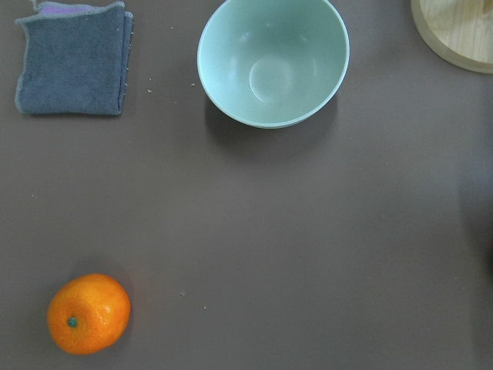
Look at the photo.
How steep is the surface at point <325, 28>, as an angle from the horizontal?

58°

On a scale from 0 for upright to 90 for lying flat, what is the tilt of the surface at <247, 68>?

70°

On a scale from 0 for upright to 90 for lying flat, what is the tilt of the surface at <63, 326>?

86°

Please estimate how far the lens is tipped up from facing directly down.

11°

